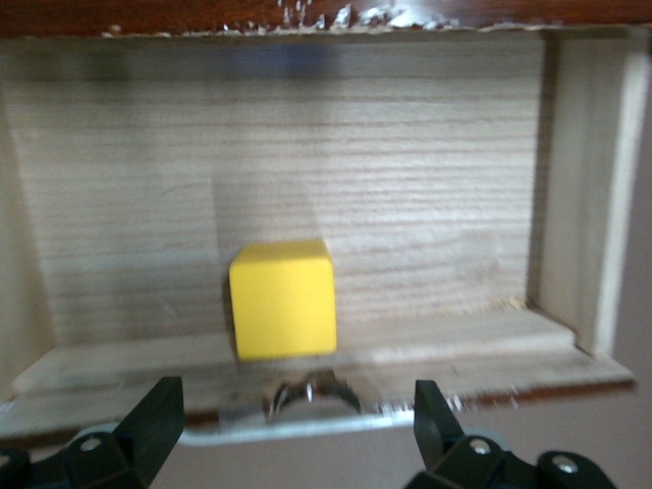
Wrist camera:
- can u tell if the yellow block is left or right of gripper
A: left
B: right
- A
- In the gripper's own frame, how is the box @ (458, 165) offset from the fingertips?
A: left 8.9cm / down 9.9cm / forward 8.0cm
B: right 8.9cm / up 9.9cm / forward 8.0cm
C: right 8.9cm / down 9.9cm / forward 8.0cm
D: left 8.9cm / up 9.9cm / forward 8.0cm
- B
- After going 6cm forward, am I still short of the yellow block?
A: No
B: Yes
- A
